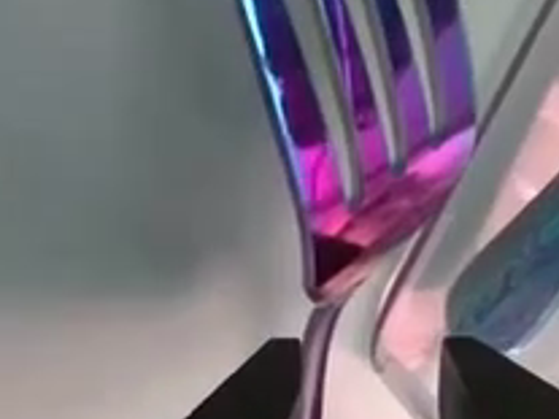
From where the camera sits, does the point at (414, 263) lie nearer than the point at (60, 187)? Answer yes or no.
No
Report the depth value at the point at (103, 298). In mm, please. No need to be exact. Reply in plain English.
That's 98 millimetres.
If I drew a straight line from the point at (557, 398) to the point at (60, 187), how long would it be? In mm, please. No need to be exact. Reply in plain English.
Straight line: 52 millimetres.
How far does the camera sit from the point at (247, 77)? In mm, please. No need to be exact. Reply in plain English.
Its depth is about 93 millimetres.
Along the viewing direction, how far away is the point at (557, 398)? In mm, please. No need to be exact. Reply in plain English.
85 millimetres from the camera.
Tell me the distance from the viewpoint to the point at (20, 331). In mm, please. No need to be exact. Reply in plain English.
Close to 92 millimetres.
